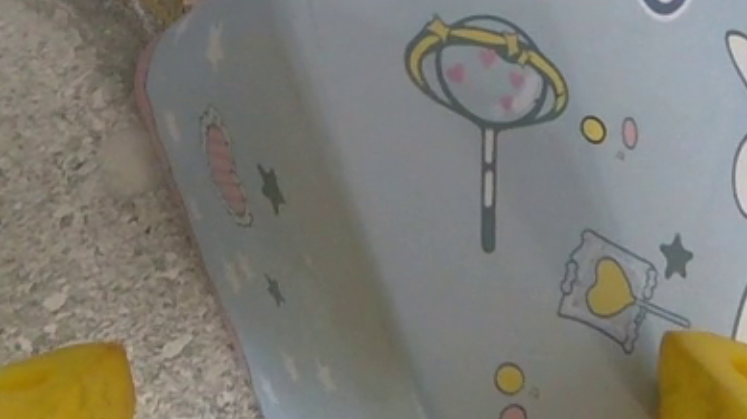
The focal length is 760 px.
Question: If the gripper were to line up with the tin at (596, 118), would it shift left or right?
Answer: right

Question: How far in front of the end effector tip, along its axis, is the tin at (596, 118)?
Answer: roughly 1.1 cm

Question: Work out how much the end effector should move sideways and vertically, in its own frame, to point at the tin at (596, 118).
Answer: right 2.5 cm, then up 3.1 cm

